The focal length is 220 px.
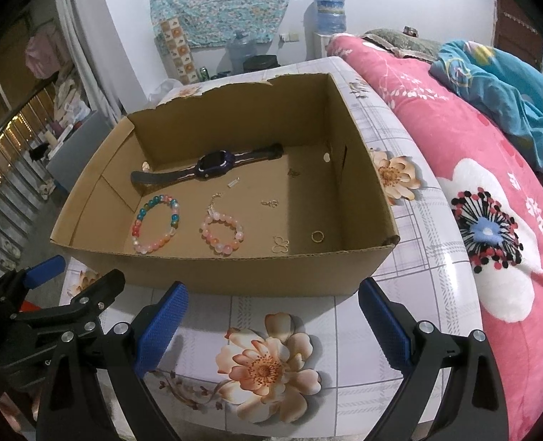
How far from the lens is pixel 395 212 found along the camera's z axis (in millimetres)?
214

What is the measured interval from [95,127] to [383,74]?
1656mm

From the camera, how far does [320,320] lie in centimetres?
18.2

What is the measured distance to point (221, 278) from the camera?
0.14 m

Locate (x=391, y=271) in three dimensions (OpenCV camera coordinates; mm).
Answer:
(117, 50, 187)

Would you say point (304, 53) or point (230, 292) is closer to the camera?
point (230, 292)

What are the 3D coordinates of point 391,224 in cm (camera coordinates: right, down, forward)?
(6.0, 0.2, 9.8)

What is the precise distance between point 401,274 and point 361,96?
0.34 m

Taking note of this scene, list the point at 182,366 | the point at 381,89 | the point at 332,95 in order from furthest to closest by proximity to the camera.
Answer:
the point at 381,89 → the point at 332,95 → the point at 182,366

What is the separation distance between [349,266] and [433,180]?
0.682 feet

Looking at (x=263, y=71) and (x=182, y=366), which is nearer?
(x=182, y=366)

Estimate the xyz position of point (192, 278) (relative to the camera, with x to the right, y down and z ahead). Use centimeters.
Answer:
(-5.9, 4.3, 15.2)

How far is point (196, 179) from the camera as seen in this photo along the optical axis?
0.992 feet

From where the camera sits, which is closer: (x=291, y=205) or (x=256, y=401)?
(x=256, y=401)

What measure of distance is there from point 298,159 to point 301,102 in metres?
0.08

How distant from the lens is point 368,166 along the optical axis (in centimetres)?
12.7

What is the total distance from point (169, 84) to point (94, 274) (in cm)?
186.9

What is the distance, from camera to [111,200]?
0.24 metres

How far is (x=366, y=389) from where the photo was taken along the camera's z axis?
13.6cm

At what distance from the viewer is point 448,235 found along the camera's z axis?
0.18 meters

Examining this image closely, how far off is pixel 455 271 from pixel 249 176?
0.27m

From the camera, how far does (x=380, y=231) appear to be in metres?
0.11

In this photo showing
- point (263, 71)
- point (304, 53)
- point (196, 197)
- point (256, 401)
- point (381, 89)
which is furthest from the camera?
point (304, 53)
